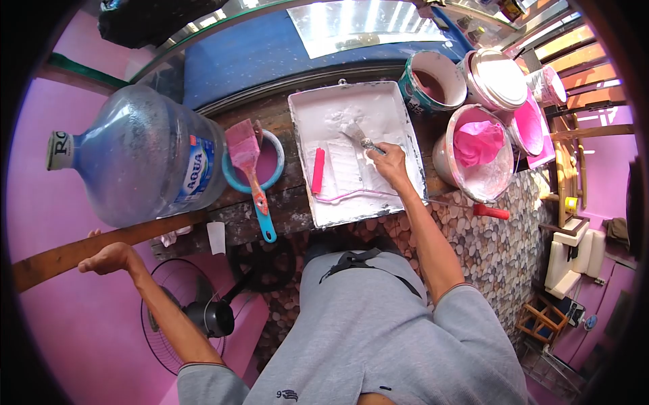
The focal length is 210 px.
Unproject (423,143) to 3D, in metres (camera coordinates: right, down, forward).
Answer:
(0.282, -0.186, 0.536)

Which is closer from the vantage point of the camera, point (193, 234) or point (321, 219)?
point (321, 219)

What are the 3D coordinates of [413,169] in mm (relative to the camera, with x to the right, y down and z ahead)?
(225, -97, 494)

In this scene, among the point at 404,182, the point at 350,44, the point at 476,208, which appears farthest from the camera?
the point at 350,44

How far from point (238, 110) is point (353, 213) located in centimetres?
43.6

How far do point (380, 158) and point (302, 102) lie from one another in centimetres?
25.5

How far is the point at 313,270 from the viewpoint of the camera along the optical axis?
0.517m

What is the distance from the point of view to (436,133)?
530 millimetres

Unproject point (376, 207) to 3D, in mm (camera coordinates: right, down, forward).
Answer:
(122, 1, 495)

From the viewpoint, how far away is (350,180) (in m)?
0.496

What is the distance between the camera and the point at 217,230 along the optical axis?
0.544 meters

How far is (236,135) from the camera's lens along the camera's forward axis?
1.296 ft

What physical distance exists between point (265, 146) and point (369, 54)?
386 millimetres

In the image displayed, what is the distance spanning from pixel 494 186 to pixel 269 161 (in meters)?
0.598

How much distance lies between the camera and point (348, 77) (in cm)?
49.8

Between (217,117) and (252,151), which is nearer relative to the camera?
(252,151)

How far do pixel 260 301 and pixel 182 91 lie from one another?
134.5 centimetres

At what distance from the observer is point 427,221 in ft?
1.166

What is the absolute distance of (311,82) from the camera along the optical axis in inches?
19.85

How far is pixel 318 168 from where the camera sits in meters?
0.482

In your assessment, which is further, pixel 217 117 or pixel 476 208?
pixel 217 117

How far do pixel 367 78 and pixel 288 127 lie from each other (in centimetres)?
27.5

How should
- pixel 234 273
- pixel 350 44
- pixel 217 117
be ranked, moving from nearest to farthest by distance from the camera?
pixel 217 117, pixel 350 44, pixel 234 273
